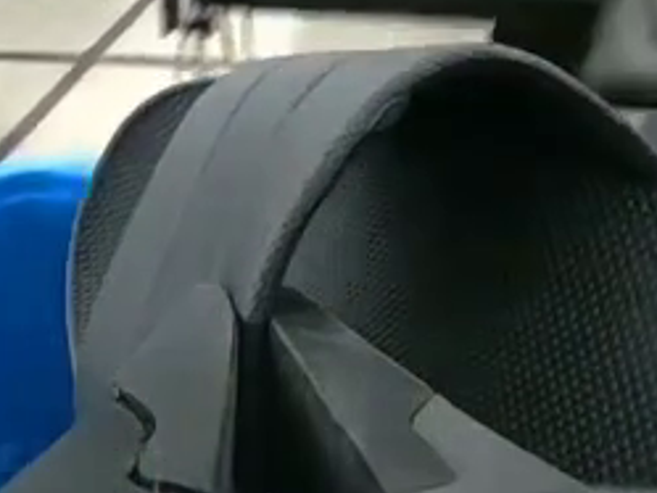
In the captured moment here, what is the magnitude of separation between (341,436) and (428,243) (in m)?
0.089

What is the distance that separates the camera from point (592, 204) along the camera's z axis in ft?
0.481

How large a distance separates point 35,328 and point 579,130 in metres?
0.351

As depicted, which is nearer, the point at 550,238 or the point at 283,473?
the point at 283,473

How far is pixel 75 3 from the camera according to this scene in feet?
10.825

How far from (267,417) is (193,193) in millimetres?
48

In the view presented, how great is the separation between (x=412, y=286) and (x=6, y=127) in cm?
263.7

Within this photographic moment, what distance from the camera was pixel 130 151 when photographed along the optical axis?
0.532 ft

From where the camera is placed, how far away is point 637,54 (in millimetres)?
684

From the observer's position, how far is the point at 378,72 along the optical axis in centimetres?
11.5

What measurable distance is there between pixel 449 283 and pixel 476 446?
85mm

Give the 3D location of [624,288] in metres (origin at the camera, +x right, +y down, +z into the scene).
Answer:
(0.044, 0.006, 0.143)

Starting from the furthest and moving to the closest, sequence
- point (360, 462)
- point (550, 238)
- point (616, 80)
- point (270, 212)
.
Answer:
point (616, 80), point (550, 238), point (270, 212), point (360, 462)

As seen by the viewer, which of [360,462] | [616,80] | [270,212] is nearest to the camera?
[360,462]

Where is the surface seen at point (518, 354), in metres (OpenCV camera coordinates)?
(0.029, 0.017, 0.147)

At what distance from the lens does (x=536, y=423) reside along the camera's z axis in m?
0.142

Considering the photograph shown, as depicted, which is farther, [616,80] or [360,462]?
[616,80]

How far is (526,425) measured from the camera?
0.466ft

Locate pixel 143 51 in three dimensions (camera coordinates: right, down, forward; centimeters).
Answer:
(-65.7, -69.5, 294.7)

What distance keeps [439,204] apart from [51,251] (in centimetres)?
30.7

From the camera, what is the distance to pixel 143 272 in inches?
5.19

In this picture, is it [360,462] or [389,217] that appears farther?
[389,217]

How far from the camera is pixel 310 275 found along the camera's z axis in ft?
0.518
